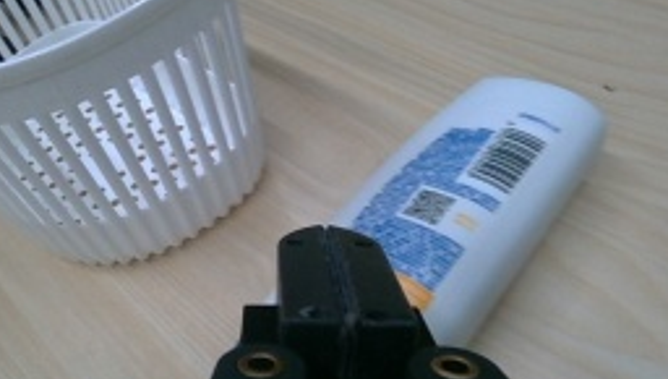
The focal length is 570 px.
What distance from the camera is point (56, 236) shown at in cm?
20.0

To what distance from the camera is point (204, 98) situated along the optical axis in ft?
0.61

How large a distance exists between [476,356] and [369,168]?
0.17 meters

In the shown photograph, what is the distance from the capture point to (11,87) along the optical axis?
14.3 centimetres

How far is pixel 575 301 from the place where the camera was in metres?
0.19

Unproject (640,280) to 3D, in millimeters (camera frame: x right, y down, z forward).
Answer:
(99, 30, 196)

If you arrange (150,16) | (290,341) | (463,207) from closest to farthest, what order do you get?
1. (290,341)
2. (150,16)
3. (463,207)

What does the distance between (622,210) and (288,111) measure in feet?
0.47

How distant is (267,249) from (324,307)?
0.469ft

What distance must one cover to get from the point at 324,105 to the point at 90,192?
12.4 centimetres

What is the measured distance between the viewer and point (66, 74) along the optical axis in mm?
147

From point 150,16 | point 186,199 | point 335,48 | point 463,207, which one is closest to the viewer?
point 150,16

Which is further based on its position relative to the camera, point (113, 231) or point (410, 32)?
point (410, 32)

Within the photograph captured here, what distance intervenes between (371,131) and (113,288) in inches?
5.05

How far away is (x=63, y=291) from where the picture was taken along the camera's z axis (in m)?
0.21

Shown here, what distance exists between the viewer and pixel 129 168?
180 millimetres

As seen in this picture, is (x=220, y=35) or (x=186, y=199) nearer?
(x=220, y=35)

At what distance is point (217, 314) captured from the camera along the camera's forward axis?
0.20 meters

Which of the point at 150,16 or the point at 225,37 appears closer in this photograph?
the point at 150,16

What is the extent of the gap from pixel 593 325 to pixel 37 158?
18.1 cm

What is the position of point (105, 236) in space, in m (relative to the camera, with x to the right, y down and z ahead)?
(-0.084, 0.017, 0.200)

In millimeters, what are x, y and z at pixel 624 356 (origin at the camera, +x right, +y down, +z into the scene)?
(88, 51, 180)

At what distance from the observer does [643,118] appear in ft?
0.80
